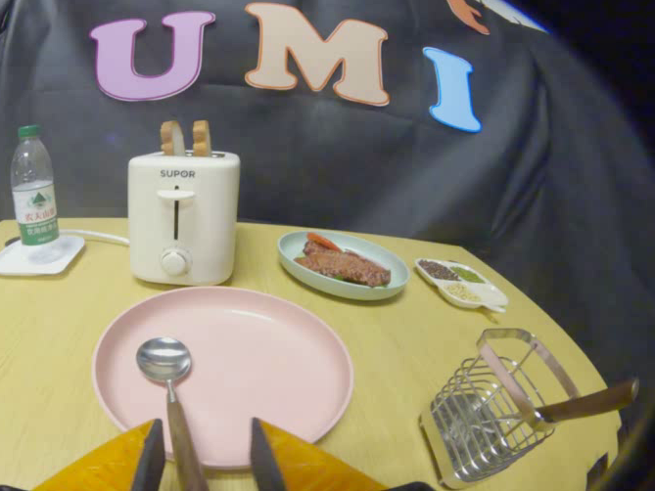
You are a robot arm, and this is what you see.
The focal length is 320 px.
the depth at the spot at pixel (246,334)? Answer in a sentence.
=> The distance from the camera to the spot at pixel (246,334) is 286 mm.
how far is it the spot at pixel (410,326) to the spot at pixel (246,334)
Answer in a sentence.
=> The distance from the spot at pixel (410,326) to the spot at pixel (246,334) is 220 mm.
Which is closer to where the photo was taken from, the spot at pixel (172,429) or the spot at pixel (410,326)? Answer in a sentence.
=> When the spot at pixel (172,429) and the spot at pixel (410,326) are compared by distance to the camera, the closer is the spot at pixel (172,429).
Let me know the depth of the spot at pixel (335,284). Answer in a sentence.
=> The spot at pixel (335,284) appears at a camera distance of 401 mm.
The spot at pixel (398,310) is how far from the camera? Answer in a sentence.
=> The spot at pixel (398,310) is at a depth of 435 mm.
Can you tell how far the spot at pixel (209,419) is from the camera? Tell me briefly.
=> The spot at pixel (209,419) sits 179 mm from the camera.
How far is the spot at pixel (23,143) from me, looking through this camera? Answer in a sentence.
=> Relative to the camera, the spot at pixel (23,143) sits at a depth of 259 mm.
